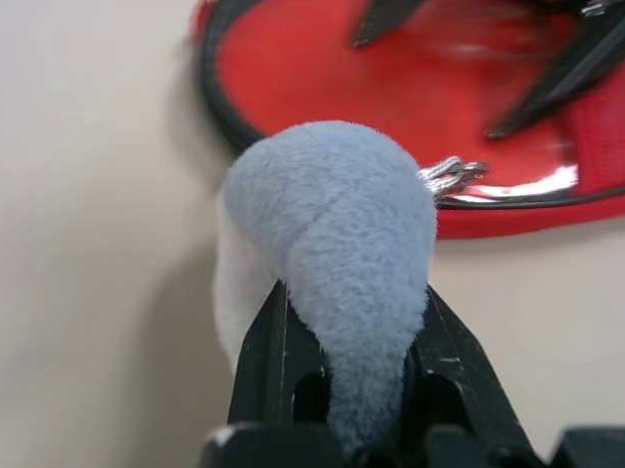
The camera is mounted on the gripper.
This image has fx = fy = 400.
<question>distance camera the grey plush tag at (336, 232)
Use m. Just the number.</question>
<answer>0.066</answer>
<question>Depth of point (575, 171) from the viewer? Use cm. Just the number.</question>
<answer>14.7</answer>
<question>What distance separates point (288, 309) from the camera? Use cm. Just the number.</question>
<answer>6.7</answer>
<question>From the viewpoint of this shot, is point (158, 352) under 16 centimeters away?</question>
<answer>Yes.</answer>
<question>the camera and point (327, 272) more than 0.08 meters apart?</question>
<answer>No.</answer>
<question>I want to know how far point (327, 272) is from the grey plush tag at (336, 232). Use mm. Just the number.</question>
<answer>7</answer>
